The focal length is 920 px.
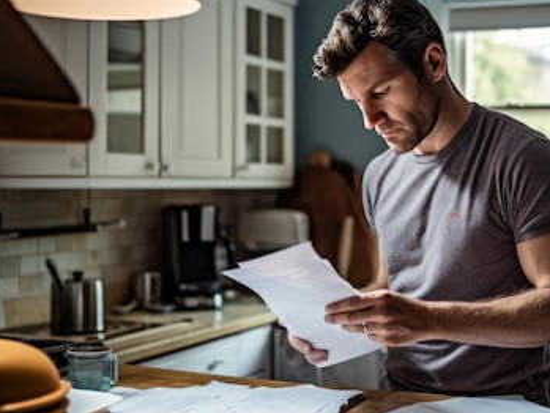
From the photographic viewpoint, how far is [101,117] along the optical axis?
326 centimetres

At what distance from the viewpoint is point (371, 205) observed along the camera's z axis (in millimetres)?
2360

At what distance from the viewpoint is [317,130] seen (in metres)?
4.54

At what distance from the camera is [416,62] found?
203cm

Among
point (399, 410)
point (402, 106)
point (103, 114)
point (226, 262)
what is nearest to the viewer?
point (399, 410)

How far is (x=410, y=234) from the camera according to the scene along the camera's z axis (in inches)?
84.2

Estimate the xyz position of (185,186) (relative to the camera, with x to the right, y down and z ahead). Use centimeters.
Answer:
(-36, -8, 376)

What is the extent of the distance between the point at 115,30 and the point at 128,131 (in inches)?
14.4

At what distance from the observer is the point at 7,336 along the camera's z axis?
284 cm

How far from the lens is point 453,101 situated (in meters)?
2.08

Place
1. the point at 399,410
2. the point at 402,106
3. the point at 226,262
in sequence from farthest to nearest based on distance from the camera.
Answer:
the point at 226,262 > the point at 402,106 > the point at 399,410

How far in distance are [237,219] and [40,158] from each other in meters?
1.61

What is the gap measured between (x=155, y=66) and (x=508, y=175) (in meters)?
1.95

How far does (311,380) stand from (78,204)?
3.99ft

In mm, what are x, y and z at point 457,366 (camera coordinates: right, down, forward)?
(399, 349, 1986)

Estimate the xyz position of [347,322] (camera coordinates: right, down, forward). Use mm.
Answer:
(137, 218, 1726)

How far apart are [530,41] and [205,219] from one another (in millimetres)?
1754

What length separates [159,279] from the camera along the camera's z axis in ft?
13.1

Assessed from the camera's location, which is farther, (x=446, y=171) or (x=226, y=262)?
(x=226, y=262)

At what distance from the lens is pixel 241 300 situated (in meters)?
4.17

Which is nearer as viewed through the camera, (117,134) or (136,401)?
(136,401)

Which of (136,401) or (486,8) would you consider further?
(486,8)

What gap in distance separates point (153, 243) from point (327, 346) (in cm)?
228
